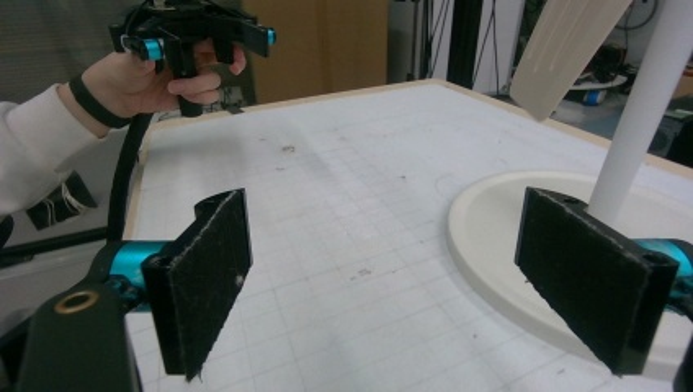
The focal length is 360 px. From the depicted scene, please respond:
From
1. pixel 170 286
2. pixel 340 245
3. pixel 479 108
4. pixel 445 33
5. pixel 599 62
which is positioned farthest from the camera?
pixel 599 62

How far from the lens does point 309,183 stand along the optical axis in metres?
0.368

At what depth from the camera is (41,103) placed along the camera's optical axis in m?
0.353

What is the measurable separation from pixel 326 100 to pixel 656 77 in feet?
1.574

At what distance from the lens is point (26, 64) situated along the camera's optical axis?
207.2 cm

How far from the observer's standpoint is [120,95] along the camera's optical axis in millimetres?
358

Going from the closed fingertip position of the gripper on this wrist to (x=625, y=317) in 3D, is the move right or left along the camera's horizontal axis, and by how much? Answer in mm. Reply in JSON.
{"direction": "right", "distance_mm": 43}

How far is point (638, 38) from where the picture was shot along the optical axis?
2.759 metres

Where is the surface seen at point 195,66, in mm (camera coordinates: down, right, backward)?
(-129, -150, -351)

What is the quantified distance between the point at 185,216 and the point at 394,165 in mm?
219

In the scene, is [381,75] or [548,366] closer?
[548,366]

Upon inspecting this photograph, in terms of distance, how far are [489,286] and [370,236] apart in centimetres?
10.0

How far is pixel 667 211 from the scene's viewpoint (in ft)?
0.924

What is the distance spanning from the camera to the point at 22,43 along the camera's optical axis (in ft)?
6.633

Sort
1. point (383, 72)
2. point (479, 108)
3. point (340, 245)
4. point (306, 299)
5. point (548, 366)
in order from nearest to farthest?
point (548, 366)
point (306, 299)
point (340, 245)
point (479, 108)
point (383, 72)

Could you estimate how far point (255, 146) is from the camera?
0.458 metres

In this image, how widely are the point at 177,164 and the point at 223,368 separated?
295 millimetres

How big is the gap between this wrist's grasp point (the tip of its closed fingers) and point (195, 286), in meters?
0.059

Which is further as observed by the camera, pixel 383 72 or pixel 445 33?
pixel 383 72

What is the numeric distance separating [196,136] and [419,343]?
1.379 ft

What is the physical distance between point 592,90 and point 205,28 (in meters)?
2.991

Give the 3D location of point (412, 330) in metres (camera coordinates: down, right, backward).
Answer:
(0.081, 0.039, -0.211)

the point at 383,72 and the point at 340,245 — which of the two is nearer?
the point at 340,245

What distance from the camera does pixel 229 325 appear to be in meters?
0.218

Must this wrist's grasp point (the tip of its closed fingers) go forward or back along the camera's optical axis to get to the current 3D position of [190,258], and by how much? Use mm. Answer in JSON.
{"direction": "back", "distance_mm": 45}

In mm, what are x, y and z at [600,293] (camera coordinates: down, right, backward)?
(20, 51, -71)

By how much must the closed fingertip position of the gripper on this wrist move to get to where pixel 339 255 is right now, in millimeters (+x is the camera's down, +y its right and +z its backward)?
(39, -15, -158)
